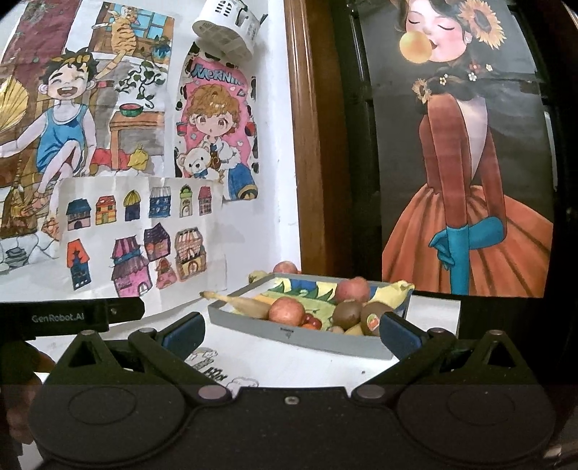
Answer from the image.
Please give distance of the shallow grey tray @ (253, 324) from the spot at (241, 267). Use cm.
=> 25.1 centimetres
Next: the shallow grey tray @ (253, 324) or the spot at (241, 267), which is closer to the camera?
=> the shallow grey tray @ (253, 324)
Give me the depth of the spot at (318, 248). Use cm.
=> 74.1 centimetres
Ranking the spot at (124, 357) and the spot at (212, 149) by distance from the camera, which comes out farther?
=> the spot at (212, 149)
From the camera's point of view, is the spot at (83, 242) more than 18 centimetres away? True or false?
=> true
Report the depth value at the spot at (168, 207). Use cm.
=> 48.9 centimetres
